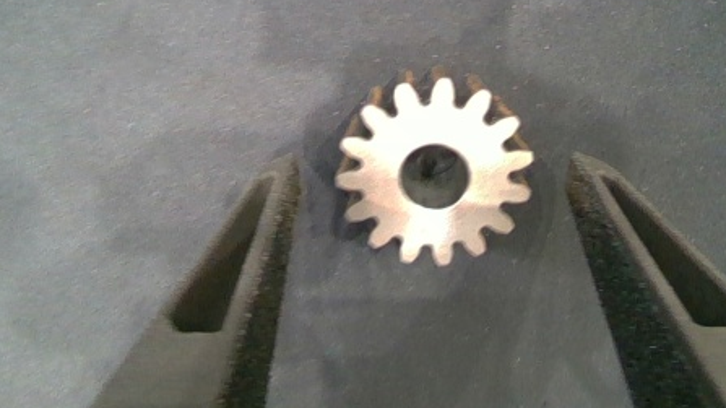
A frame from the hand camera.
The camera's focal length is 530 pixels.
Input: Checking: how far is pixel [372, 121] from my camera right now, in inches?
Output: About 4.3 inches
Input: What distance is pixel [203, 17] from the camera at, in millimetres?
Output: About 127 millimetres
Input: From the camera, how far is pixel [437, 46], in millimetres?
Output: About 124 millimetres
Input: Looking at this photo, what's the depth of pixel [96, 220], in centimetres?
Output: About 15.0 centimetres
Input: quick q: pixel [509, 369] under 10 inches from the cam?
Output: Yes
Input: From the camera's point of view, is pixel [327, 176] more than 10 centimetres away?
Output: Yes
